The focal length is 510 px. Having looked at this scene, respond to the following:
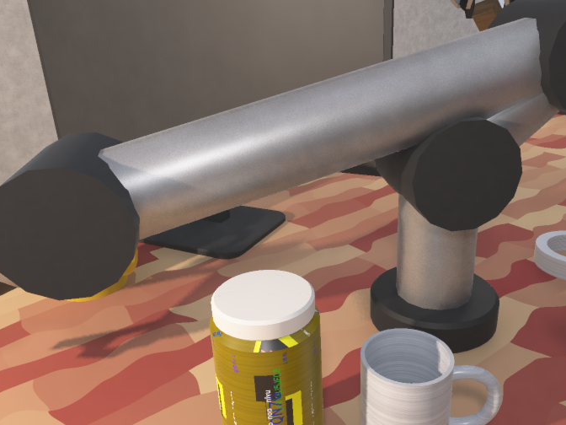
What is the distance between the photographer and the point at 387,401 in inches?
13.73

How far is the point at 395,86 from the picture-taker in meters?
0.404

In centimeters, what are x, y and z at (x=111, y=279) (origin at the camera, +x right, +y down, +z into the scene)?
(-12.5, 4.9, 37.5)

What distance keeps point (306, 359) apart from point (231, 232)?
450mm

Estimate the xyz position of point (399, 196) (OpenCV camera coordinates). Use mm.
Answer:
(116, -16, 503)

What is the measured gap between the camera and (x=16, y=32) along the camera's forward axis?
2473 millimetres

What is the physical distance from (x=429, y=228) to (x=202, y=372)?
0.255 m

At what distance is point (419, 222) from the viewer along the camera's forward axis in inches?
18.83

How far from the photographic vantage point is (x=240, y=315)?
0.324 meters

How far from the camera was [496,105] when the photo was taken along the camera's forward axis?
1.398ft

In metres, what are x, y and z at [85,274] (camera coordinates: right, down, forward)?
(-0.142, 0.044, 0.370)

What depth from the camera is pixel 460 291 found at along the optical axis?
0.498 meters

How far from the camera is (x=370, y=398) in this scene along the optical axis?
1.186 ft

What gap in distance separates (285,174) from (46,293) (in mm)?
195

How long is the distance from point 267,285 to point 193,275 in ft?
1.096

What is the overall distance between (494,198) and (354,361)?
20.1cm

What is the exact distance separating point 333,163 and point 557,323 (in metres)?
0.314

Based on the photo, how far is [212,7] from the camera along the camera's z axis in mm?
668
